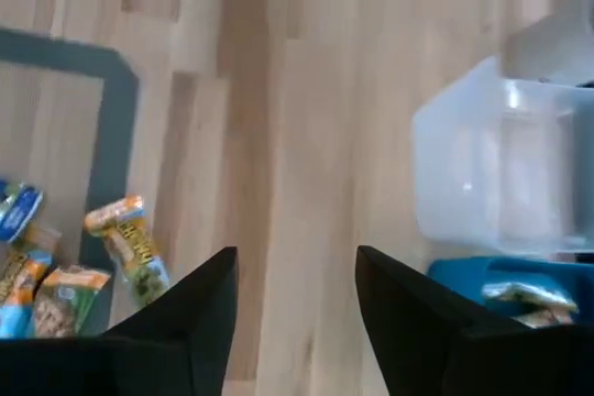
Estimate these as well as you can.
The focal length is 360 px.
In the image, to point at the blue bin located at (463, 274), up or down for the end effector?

down

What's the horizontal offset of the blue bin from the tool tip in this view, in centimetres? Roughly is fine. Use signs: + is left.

-14

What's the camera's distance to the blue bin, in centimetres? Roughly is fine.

27

